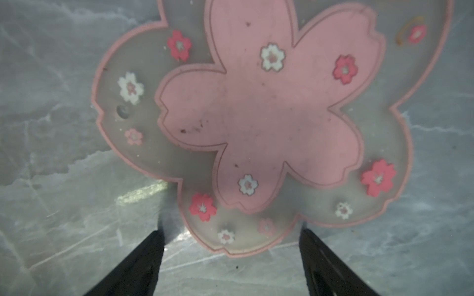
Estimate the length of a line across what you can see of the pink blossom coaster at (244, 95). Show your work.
Physical size ≈ 14.9 cm
Edge pixels: (100, 128), (407, 128)
Size in the image = 407 − 100 = 307 px
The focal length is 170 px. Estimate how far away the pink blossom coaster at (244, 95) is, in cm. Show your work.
Distance from the camera = focal length × physical size / size in the image = 170 × 14.9 / 307 = 8.3 cm
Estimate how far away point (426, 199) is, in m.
0.09
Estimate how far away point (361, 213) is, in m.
0.09
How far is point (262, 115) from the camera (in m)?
0.08
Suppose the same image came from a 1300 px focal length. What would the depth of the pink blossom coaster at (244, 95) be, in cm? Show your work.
Distance from the camera = focal length × physical size / size in the image = 1300 × 14.9 / 307 = 63.1 cm
